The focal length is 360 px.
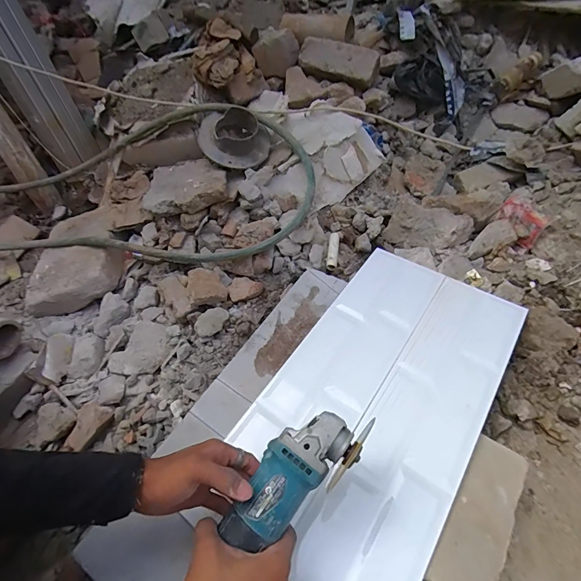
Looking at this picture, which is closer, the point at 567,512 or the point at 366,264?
the point at 567,512

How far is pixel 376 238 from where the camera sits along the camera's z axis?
0.802m

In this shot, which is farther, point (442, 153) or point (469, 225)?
point (442, 153)

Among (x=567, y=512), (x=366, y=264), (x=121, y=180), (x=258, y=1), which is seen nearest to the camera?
(x=567, y=512)

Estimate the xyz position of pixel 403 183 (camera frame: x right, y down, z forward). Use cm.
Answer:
(28.0, -26.7, 90.8)

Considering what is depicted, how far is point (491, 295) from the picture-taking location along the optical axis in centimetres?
68.8

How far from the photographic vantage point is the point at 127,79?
40.91 inches

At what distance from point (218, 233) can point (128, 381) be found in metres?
0.357

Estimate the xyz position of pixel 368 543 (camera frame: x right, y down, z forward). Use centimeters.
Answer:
(9.6, 31.2, 45.0)

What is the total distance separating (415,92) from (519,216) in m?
0.399

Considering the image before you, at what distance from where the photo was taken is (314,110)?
0.873 meters

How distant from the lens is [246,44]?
0.915m

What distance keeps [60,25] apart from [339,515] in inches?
67.44

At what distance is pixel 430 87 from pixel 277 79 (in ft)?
1.280

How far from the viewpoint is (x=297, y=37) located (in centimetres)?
94.4

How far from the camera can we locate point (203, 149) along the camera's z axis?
2.748 feet

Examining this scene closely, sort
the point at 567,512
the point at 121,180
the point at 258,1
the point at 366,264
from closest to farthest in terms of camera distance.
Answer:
the point at 567,512 → the point at 366,264 → the point at 121,180 → the point at 258,1

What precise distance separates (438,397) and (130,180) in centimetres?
86.6

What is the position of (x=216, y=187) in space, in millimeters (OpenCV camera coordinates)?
(-160, -221, 776)

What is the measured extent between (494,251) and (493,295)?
10.2 cm

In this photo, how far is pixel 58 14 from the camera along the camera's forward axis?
48.94 inches

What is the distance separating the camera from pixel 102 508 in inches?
13.86
